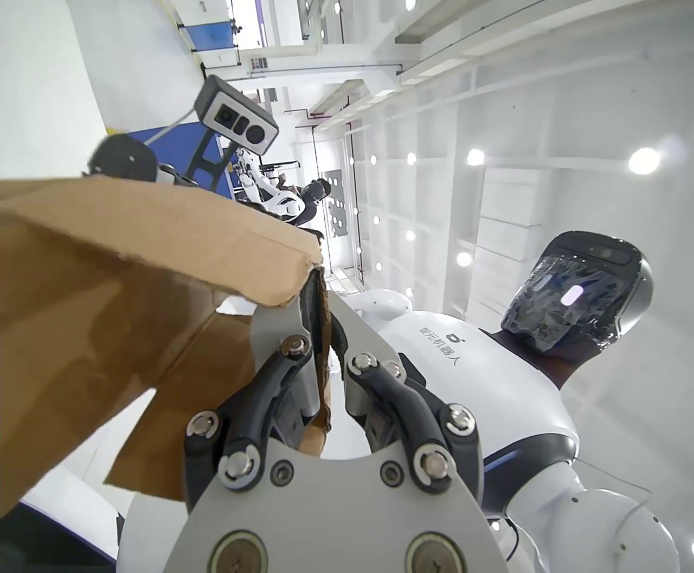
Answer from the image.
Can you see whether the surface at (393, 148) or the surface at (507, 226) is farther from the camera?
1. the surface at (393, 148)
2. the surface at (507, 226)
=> 1. the surface at (393, 148)
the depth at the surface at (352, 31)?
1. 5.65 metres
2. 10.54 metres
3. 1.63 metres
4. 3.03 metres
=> 1. 5.65 metres
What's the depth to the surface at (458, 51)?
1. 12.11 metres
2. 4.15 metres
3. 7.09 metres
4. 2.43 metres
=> 2. 4.15 metres
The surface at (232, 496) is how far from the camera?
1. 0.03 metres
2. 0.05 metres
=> 2. 0.05 metres
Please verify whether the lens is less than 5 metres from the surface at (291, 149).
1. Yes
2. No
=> 2. No
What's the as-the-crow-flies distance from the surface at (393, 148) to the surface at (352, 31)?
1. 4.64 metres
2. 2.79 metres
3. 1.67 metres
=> 2. 2.79 metres
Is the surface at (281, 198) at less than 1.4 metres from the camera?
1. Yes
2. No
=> 2. No
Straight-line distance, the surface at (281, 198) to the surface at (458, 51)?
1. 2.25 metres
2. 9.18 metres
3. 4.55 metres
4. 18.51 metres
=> 3. 4.55 metres
